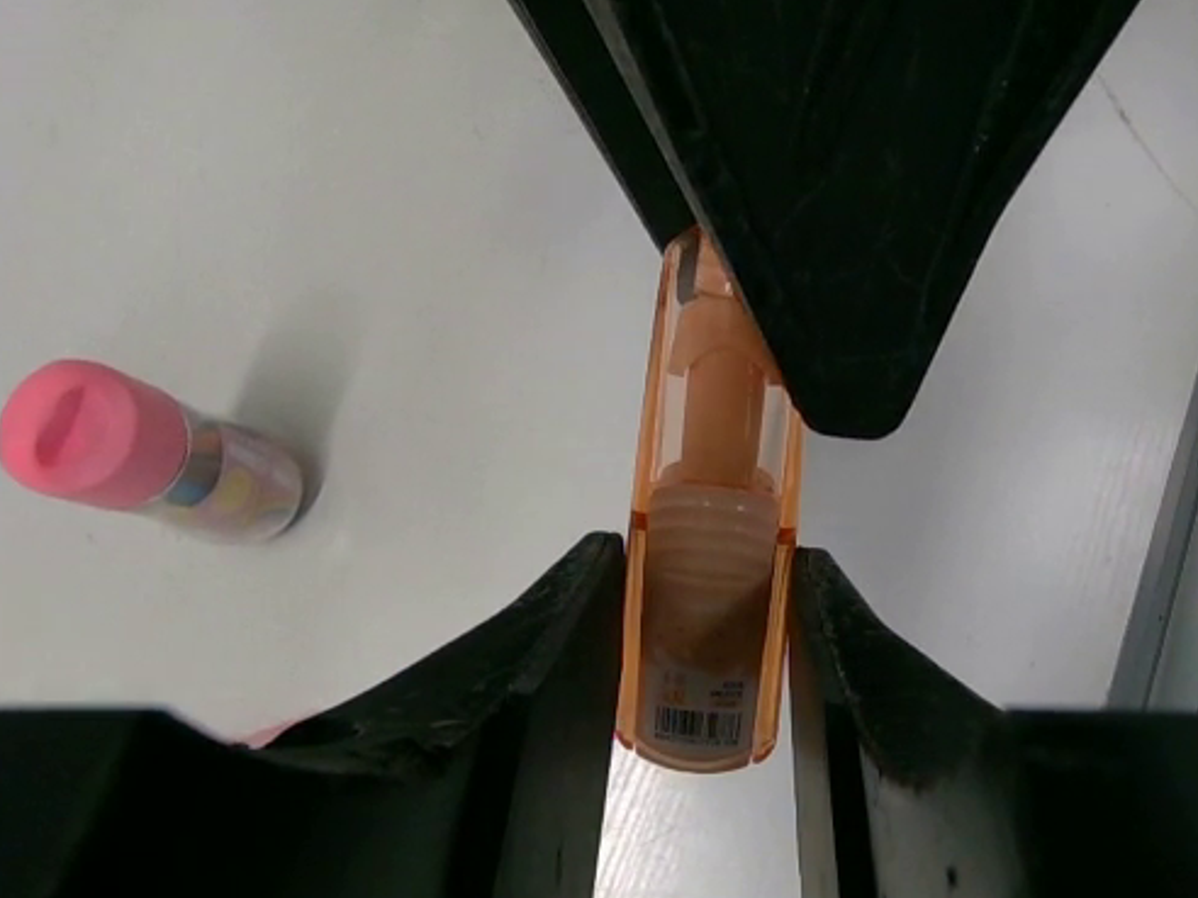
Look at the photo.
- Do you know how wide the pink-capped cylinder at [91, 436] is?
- roughly 3.9 centimetres
